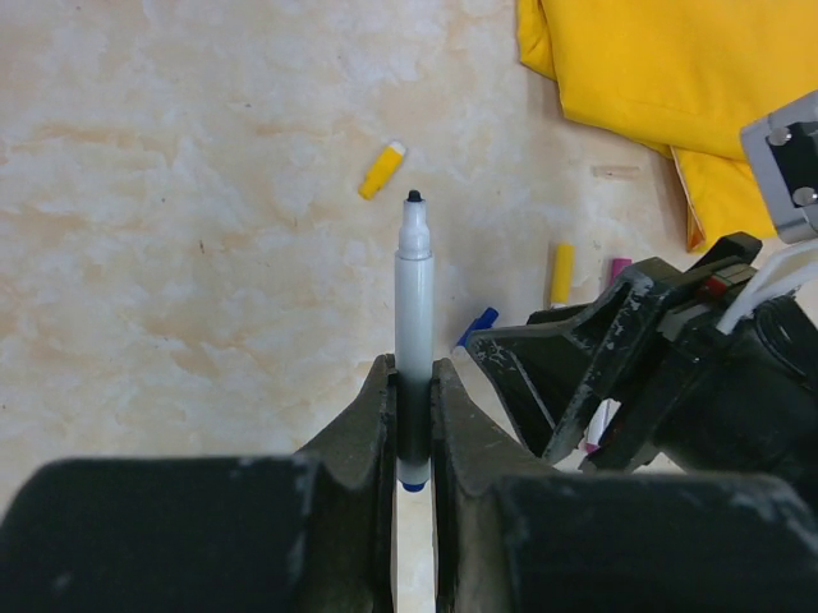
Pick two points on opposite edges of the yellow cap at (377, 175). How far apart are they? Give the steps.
Physical size ≈ 4.2 cm
Edge pixels: (362, 196), (402, 144)
Size in the image = sqrt((402 - 362)^2 + (196 - 144)^2) = 66 px
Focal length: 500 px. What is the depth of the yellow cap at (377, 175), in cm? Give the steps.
Distance = focal length * physical size / size in the image = 500 * 4.2 / 66 = 31.8 cm
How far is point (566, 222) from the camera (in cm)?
35.4
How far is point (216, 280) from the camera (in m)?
0.289
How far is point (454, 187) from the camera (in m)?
0.333
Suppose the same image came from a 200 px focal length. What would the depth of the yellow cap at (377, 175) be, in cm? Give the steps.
Distance = focal length * physical size / size in the image = 200 * 4.2 / 66 = 12.7 cm
